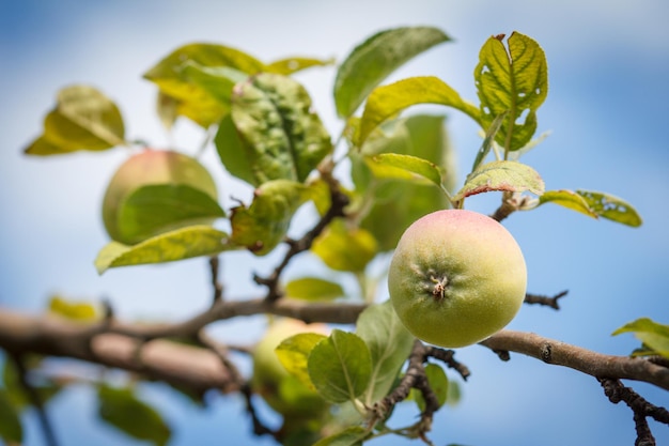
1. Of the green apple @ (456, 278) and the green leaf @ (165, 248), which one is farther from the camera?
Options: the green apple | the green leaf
the green leaf
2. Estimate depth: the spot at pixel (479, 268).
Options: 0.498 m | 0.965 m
0.498 m
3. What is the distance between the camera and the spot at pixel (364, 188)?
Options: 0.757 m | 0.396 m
0.757 m
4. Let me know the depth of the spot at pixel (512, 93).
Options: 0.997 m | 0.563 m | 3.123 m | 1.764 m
0.563 m
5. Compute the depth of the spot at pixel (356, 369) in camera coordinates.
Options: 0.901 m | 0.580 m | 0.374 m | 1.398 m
0.580 m
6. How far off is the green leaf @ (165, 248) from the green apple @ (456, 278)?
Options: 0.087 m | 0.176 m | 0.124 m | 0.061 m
0.176 m
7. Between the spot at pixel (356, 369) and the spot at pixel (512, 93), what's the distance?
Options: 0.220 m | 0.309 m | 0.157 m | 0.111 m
0.157 m
